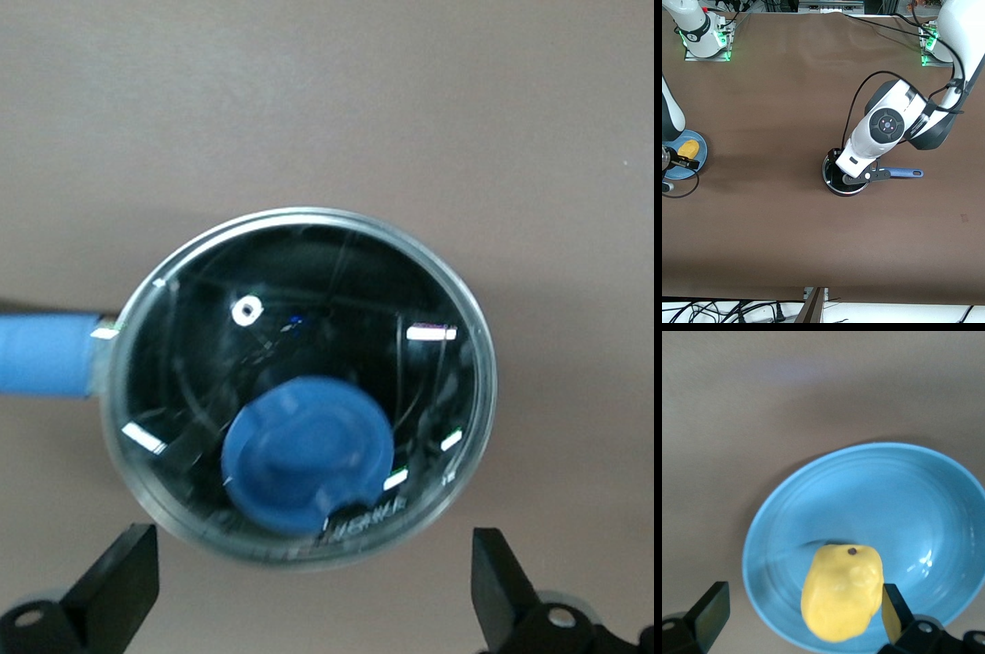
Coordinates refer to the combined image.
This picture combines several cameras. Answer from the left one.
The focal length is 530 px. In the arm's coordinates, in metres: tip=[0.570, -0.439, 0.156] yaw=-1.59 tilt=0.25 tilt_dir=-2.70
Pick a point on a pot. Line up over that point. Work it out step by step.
Pot: pixel (306, 384)
Where the gripper would land: (310, 455)
Error right in the picture ≈ 0.000 m
Error up in the picture ≈ 0.027 m
Picture right, in the arm's axes = (cos(yaw), sin(yaw)) = (cos(-1.59), sin(-1.59)) = (-0.019, -1.000)
Picture up, in the arm's axes = (-sin(yaw), cos(yaw)) = (1.000, -0.019)
Move = error right × picture right + error up × picture up = 0.000 × (-0.019, -1.000) + 0.027 × (1.000, -0.019) = (0.027, -0.001) m
Goal = tip + move = (0.570, -0.439) + (0.027, -0.001) = (0.597, -0.440) m
Distance to move = √(0.027² + (-0.001)²) = 0.027 m
Lined up before the move (within 0.02 m)? 0.027 ≥ 0.02, so no
